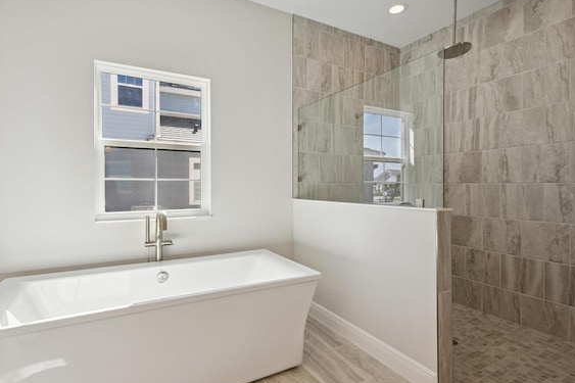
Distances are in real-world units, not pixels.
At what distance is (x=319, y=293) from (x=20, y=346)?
81.4 inches

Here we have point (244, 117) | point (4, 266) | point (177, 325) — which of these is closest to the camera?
point (177, 325)

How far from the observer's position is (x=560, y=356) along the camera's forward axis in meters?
2.11

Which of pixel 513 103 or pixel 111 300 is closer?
pixel 111 300

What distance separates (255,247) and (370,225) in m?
1.20

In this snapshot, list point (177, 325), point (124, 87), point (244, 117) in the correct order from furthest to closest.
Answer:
point (244, 117), point (124, 87), point (177, 325)

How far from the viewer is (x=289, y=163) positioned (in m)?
3.04

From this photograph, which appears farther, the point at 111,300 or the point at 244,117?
the point at 244,117

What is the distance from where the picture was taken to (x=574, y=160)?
2.25m

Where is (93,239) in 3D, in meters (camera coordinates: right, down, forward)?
(-1.46, 0.36, 2.22)

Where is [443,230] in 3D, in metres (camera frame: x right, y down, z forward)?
(0.92, 0.23, 1.74)

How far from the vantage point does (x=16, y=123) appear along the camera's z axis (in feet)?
6.46

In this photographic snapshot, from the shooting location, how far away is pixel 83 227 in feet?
7.16

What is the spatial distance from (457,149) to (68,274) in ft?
11.7

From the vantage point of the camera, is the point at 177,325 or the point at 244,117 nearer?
the point at 177,325

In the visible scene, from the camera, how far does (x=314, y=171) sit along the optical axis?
2.95m

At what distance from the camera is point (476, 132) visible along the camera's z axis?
2.91 metres

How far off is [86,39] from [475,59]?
3.44 metres

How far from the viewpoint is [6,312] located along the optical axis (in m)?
1.52

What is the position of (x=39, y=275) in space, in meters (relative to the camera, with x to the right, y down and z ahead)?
(-1.65, 0.55, 1.96)

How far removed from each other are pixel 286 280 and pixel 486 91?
8.62 feet

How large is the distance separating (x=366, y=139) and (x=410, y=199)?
0.65m

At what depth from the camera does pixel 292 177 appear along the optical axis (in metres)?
3.07
